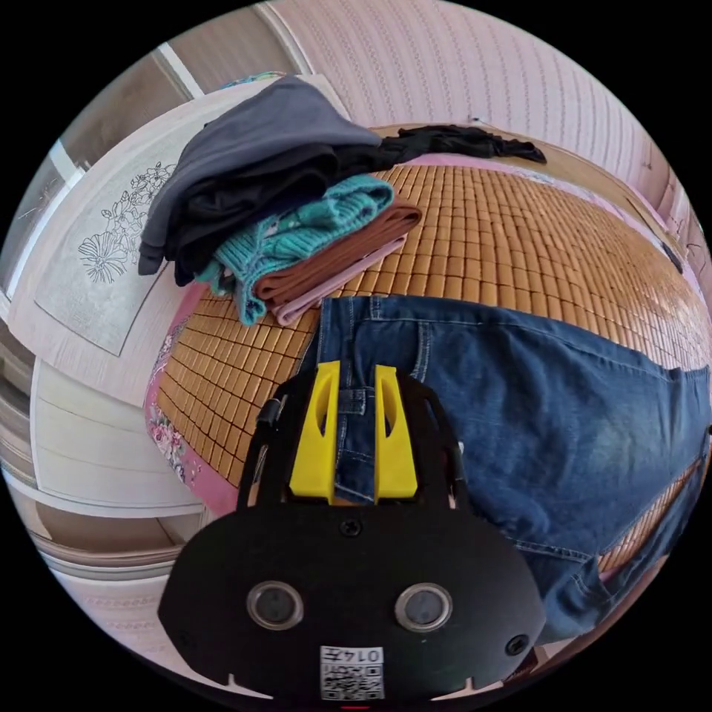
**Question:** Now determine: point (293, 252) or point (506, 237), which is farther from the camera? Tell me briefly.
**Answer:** Point (506, 237) is the farther one.

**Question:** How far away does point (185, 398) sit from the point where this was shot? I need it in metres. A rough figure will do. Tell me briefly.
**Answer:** 0.34 meters, roughly.

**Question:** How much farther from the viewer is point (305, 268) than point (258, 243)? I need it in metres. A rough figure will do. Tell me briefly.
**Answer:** Depth difference is 0.06 meters.

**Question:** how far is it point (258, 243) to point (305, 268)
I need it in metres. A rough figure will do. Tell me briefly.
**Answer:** The distance is about 0.08 meters.

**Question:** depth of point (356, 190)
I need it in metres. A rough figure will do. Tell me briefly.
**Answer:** The depth is 0.20 meters.

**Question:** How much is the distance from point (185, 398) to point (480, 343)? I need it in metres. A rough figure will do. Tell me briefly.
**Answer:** Straight line: 0.52 meters.

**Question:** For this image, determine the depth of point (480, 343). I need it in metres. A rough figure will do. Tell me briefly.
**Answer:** Roughly 0.22 meters from the viewpoint.

